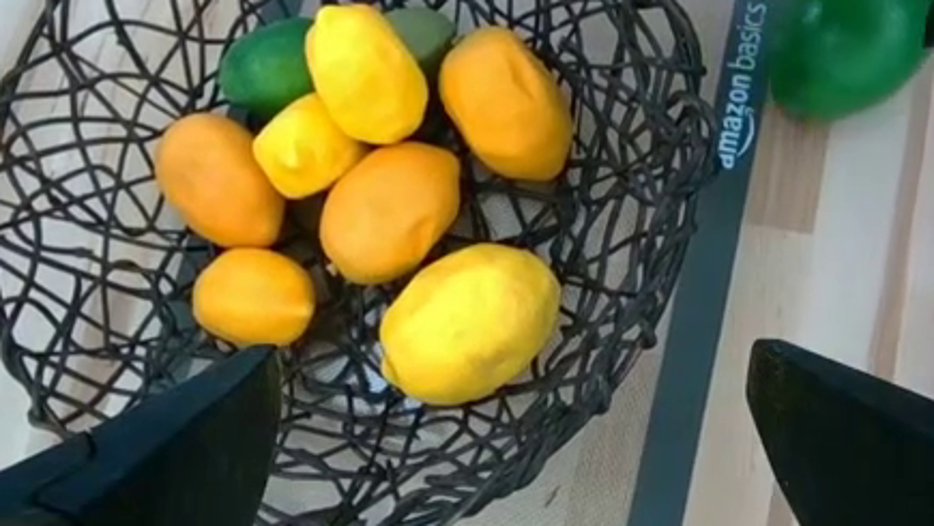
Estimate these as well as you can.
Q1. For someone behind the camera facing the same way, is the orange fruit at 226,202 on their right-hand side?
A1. no

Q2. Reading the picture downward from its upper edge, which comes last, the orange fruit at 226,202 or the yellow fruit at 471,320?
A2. the yellow fruit

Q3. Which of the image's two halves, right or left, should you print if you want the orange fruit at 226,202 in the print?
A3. left

